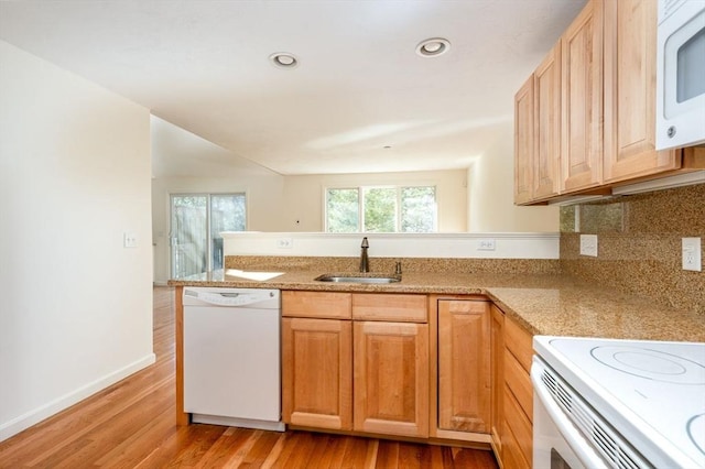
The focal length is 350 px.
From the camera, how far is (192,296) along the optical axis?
2037 millimetres

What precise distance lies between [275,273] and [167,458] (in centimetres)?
113

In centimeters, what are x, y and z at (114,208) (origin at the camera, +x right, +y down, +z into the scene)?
(-183, -20, 269)

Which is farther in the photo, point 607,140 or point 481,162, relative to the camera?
point 481,162

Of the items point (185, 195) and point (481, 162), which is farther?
point (185, 195)

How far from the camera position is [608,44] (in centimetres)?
112

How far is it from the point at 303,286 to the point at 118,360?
1.89m

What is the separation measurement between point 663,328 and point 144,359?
341cm

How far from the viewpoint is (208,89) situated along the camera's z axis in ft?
8.32

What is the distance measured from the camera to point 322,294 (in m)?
1.92

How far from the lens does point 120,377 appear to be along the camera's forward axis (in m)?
2.73

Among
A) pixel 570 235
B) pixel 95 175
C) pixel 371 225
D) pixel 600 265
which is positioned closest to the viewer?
pixel 600 265

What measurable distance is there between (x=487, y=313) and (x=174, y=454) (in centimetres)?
178

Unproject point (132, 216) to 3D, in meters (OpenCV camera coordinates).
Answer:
(-1.80, -0.15, 2.87)

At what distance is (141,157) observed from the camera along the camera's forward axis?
2.97 meters

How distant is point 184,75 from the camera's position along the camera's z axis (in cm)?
230

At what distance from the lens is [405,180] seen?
253 inches

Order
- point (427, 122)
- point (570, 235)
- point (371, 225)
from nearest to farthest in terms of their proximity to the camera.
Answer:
point (570, 235) → point (427, 122) → point (371, 225)

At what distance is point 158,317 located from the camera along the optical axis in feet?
15.1

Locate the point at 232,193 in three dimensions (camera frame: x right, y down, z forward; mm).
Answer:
(-2378, -822, 6973)

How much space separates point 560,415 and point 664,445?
0.29 metres

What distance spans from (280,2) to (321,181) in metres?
5.08

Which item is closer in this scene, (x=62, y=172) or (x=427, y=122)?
(x=62, y=172)
